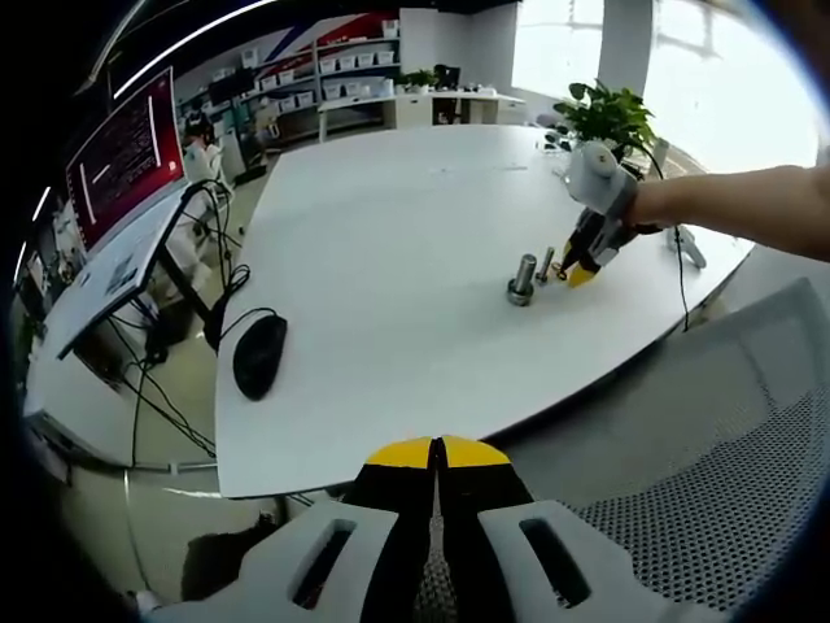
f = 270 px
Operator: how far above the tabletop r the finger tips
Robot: 14.0 cm
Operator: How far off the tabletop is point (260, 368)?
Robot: 2.4 cm
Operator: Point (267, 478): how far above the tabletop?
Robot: 0.0 cm
